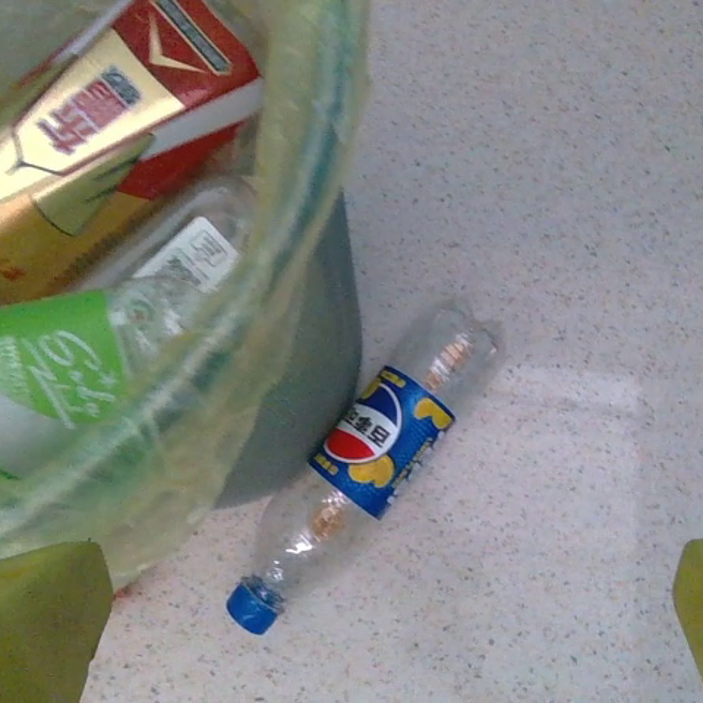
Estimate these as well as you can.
Along the gripper's forward direction, how far do the fingertips have left to the blue-red label @ column 397, row 421 (mm)? Roughly is fine.

215 mm more.

Check: the blue-labelled bottle @ column 315, row 526 lies to the left of the end effector?

yes

aligned with the blue-red label @ column 397, row 421 within 50 mm?

no

